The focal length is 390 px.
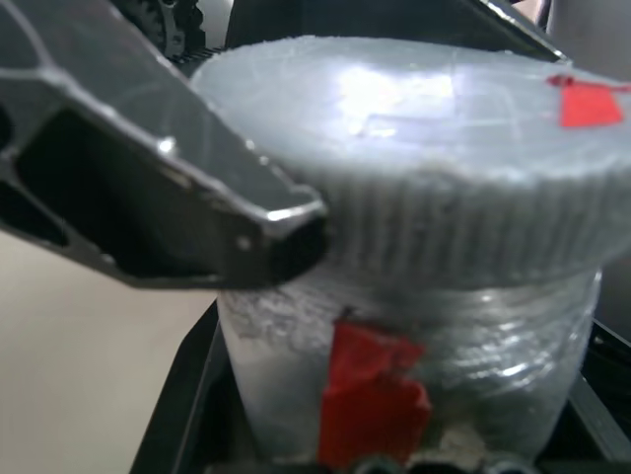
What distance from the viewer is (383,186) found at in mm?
45

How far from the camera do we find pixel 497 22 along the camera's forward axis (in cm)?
6.5

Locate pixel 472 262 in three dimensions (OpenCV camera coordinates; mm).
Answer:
(21, 3, 51)

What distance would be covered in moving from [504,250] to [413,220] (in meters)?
0.013

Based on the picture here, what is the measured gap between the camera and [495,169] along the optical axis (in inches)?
1.79

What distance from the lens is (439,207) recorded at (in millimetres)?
46

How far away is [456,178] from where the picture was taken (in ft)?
0.147

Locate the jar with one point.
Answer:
(474,355)

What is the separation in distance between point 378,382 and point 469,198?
0.027 meters

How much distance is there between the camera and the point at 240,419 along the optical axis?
0.204 feet

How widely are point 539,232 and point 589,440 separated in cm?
3.3

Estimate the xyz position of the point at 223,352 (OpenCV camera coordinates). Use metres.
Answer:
(-0.015, 0.019, 0.063)

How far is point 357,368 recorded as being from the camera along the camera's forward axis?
2.10 inches

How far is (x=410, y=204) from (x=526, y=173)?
14 mm

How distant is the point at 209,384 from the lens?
0.194 ft
